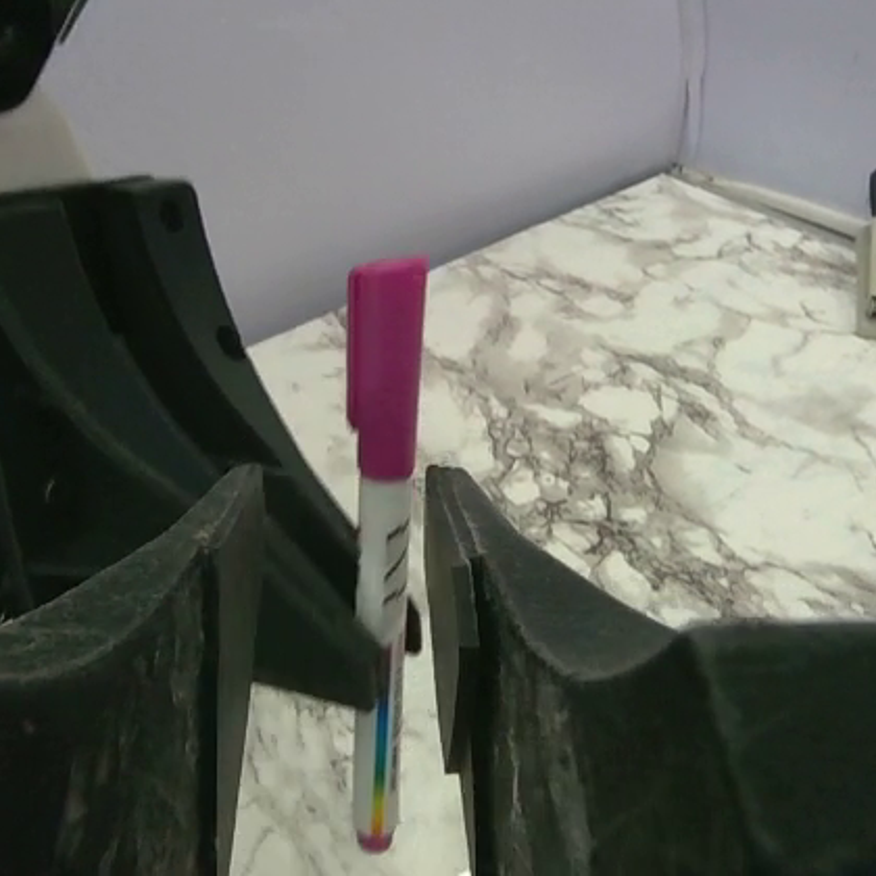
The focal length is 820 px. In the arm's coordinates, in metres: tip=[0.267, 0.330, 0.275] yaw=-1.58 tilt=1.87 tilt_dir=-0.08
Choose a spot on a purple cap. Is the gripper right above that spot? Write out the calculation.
Purple cap: pixel (386, 290)
Where the gripper would land: (364, 542)
Error right in the image ~ 0.014 m
Error up in the image ~ 0.006 m
Image right, in the arm's axes = (cos(yaw), sin(yaw)) = (cos(-1.58), sin(-1.58)) = (-0.009, -1.000)
Image up, in the arm's axes = (-sin(yaw), cos(yaw)) = (1.000, -0.009)
Move = error right * image right + error up * image up = 0.014 * (-0.009, -1.000) + 0.006 * (1.000, -0.009) = (0.006, -0.014) m
Target = tip + move = (0.267, 0.330) + (0.006, -0.014) = (0.273, 0.316) m
Length of the move = sqrt(0.006**2 + (-0.014)**2) = 0.015 m
Lined up (within 0.02 m)? 0.015 < 0.02, so yes
